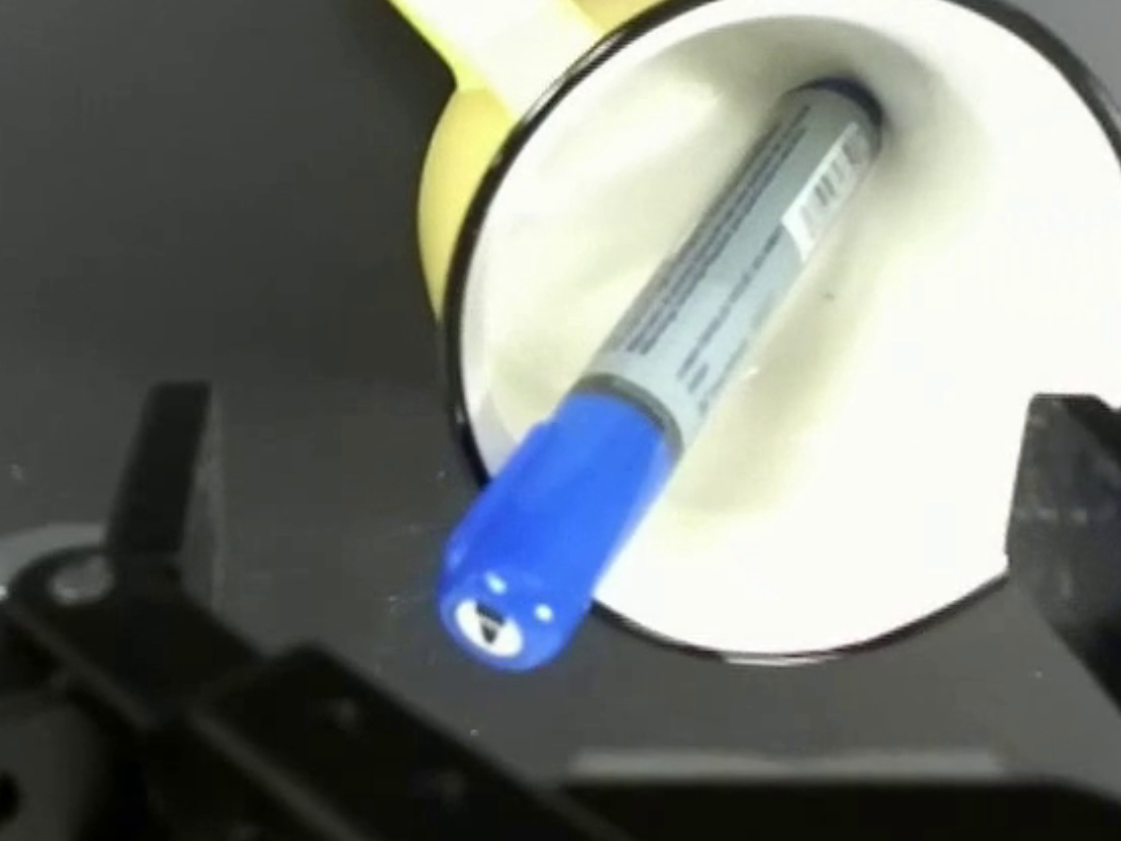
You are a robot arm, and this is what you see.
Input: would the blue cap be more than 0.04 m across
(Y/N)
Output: N.
